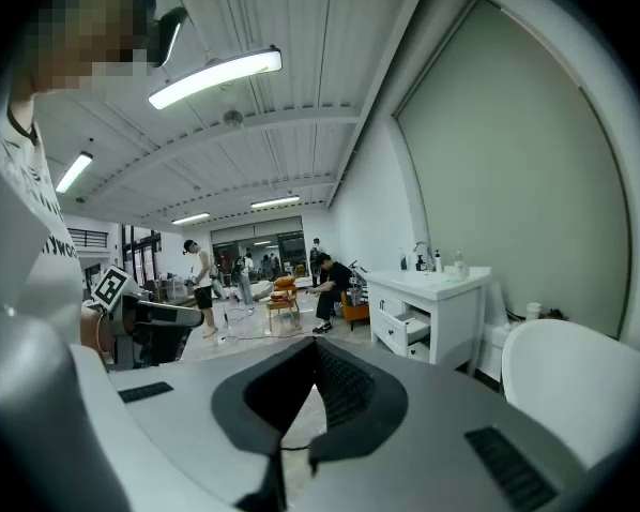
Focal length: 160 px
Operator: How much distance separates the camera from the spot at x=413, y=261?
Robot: about 1.54 m
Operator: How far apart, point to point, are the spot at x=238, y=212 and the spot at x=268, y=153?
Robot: about 2.26 m
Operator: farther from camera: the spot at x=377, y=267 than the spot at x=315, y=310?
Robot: no
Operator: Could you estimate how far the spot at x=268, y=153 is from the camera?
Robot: about 2.43 m
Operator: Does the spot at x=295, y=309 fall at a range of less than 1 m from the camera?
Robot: no
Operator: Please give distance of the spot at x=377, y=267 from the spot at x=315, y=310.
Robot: about 1.48 m
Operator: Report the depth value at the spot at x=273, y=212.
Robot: about 4.33 m
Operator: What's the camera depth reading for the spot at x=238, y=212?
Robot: about 4.13 m
